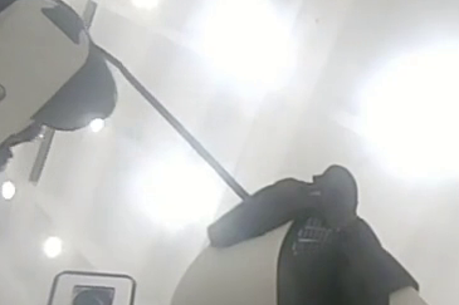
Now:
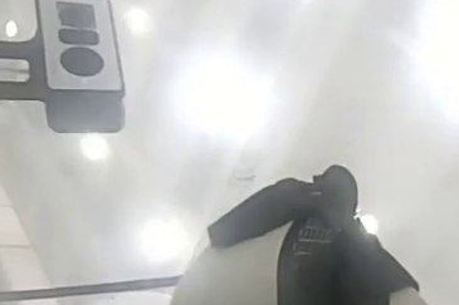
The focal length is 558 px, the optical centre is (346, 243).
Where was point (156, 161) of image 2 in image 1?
[116, 253]
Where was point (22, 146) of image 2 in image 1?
out of view
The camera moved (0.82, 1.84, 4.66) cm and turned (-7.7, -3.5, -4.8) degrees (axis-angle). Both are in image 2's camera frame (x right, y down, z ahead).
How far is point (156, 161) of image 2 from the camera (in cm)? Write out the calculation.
Match in image 1: (116, 253)
Lens distortion: small
Corrected for the turn = (116, 253) rotated by (7.7, 3.5, 4.8) degrees = (156, 161)
Disparity in x = 156 - 156 = 0 px, too small to triangulate
Estimated depth ~ 520.6 cm
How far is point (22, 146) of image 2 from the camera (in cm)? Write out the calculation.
Match in image 1: out of view, so can't triangulate
Estimated depth ~ 575.1 cm
